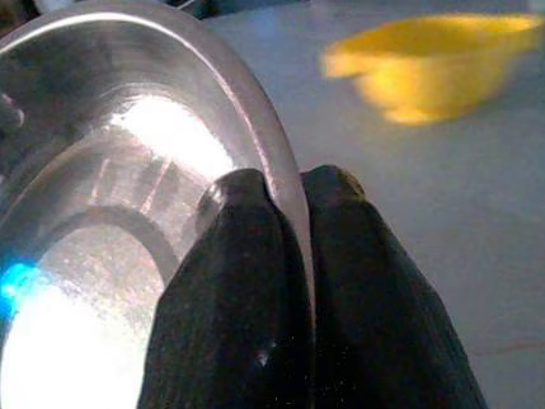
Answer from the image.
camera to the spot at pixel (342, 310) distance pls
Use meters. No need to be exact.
0.06 m.
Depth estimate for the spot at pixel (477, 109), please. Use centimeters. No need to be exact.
35 cm.
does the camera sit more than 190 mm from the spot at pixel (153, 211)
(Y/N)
N.
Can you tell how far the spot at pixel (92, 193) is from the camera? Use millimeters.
156 mm.
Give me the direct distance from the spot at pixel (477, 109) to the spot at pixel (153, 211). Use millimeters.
275 mm.
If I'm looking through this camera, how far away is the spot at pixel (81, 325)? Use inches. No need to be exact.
6 in.
